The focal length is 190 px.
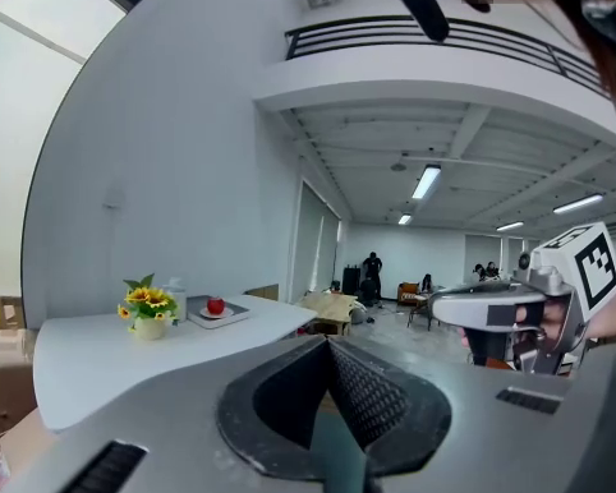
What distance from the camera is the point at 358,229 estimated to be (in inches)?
215.98

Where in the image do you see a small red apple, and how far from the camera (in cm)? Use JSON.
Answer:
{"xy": [214, 307], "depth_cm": 78.9}

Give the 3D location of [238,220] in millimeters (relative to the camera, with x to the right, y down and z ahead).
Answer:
(-552, -206, 1483)

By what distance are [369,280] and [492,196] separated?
3.47 m

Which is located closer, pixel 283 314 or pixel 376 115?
pixel 283 314

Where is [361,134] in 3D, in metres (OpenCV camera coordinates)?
(0.624, -1.349, 2.068)

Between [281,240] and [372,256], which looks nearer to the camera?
[281,240]

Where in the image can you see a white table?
(102, 355)

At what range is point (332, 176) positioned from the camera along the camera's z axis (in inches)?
134.22

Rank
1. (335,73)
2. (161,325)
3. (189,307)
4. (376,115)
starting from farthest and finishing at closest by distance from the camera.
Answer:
(376,115), (335,73), (189,307), (161,325)

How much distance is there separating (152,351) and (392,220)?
5403mm

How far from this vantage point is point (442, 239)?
4.73 m

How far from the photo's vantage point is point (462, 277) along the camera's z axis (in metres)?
4.51

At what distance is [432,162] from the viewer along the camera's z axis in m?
2.25

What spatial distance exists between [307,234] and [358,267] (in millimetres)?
2629

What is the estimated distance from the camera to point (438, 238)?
4.77 m

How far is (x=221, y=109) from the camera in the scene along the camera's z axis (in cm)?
113.0

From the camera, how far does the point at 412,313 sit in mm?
3752

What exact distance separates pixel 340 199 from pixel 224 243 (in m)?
3.38
